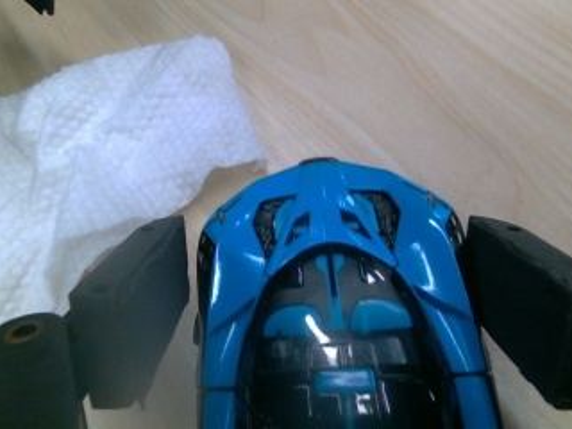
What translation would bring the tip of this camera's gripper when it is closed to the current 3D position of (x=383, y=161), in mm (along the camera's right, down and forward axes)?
(23, -24, 19)

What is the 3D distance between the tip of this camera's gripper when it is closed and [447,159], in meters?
0.053

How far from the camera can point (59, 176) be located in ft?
0.412

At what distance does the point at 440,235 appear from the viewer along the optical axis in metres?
0.082

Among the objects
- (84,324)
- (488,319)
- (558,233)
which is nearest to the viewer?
(84,324)

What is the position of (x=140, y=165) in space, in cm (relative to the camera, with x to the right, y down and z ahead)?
(-4.8, -1.6, 12.8)

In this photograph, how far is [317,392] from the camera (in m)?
0.066

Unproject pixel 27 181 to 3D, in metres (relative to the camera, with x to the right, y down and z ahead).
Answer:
(-0.087, -0.011, 0.131)

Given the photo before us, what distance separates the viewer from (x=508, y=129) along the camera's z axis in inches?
5.17

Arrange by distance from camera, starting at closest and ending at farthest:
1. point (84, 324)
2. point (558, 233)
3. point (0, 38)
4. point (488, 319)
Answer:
point (84, 324) → point (488, 319) → point (558, 233) → point (0, 38)

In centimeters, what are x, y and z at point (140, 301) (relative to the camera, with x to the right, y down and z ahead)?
(-2.5, 1.5, 6.8)

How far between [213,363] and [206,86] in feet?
0.305

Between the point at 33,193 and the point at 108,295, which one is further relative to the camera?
the point at 33,193

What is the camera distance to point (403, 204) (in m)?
0.097

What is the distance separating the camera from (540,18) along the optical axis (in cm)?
15.1

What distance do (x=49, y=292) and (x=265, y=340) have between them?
0.072 m

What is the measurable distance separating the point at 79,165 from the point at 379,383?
0.108 meters

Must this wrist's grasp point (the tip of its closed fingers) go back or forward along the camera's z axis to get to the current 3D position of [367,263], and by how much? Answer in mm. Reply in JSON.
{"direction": "back", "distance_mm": 23}

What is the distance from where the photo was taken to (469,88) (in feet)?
0.460

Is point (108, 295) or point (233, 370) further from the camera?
point (233, 370)

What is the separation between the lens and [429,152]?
13.1 centimetres

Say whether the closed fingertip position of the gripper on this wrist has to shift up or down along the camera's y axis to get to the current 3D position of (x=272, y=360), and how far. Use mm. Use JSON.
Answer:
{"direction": "down", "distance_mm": 24}

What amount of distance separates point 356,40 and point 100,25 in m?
0.115

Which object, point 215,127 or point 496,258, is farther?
point 215,127

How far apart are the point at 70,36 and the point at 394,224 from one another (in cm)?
16.9

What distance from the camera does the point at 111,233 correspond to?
0.112 m

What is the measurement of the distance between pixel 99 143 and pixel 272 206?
0.078 m
